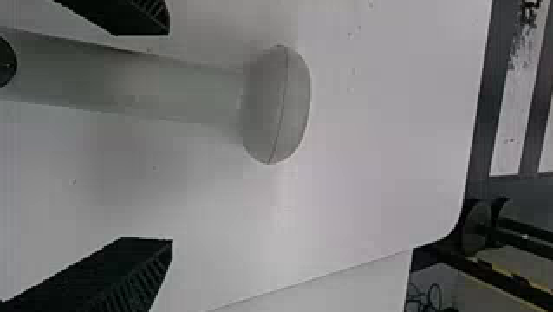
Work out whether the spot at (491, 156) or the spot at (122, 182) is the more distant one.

spot at (491, 156)

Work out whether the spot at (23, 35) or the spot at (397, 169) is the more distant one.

spot at (397, 169)

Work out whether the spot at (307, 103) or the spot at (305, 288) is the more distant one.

spot at (305, 288)

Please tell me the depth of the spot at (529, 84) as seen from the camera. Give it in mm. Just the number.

2161

